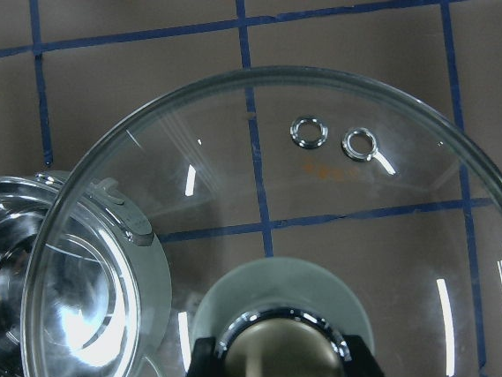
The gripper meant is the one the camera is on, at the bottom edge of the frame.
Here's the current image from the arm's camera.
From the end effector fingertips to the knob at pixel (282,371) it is 2.5 cm.
